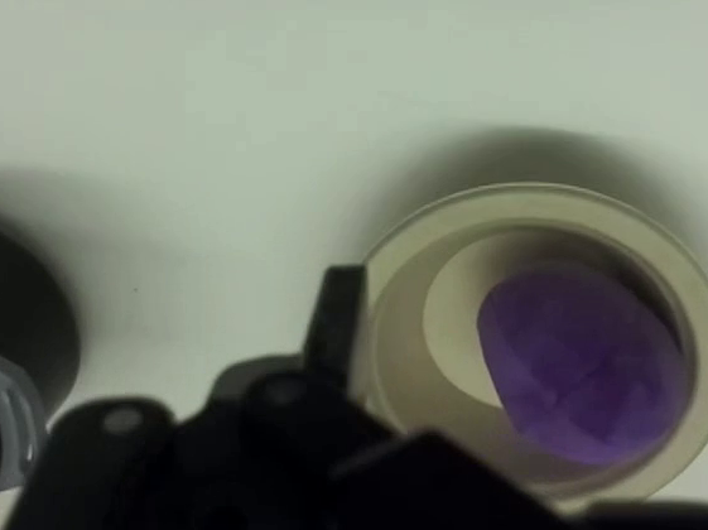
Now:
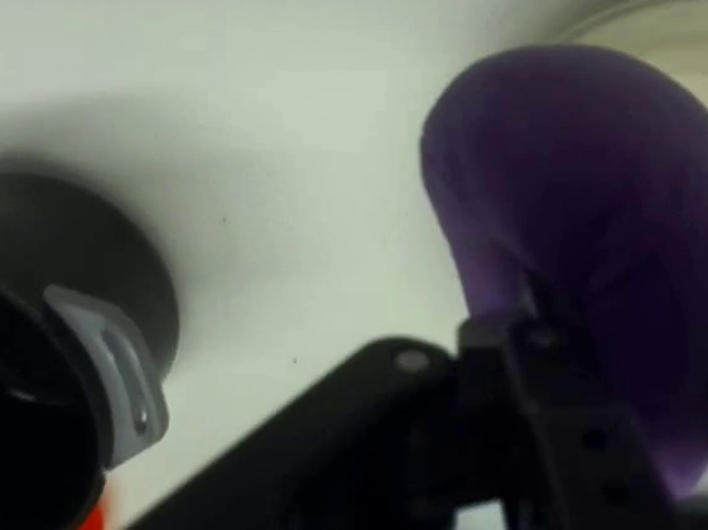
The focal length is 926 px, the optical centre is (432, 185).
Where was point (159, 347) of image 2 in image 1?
[51, 397]
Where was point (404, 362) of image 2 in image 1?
on the gripper
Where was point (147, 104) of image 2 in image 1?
[84, 181]
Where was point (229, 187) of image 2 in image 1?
[142, 260]
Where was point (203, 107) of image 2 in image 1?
[132, 193]
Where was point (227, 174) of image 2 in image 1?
[143, 250]
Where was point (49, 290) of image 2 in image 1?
out of view
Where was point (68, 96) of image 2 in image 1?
[18, 161]
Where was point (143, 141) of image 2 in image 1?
[75, 210]
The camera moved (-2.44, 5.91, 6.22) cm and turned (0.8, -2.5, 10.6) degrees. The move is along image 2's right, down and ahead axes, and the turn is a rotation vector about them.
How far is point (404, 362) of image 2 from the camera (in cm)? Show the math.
Match in image 1: it moves with the camera, so can't triangulate
Depth: about 11.9 cm
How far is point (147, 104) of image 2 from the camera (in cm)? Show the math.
Match in image 1: (84, 181)
Lens distortion: small
Corrected for the turn = (84, 181) rotated by (-0.8, 2.5, -10.6) degrees = (135, 253)
Parallax in y = 253 - 104 = 149 px
Pixels from centre = 253 - 185 = 68 px
Depth = (focal length * move down - pixels from centre * move ahead) / parallax = (926 * 5.91 - 68 * 6.22) / 149 = (5472.66 - 422.96) / 149 = 5049.7 / 149 = 33.9 cm
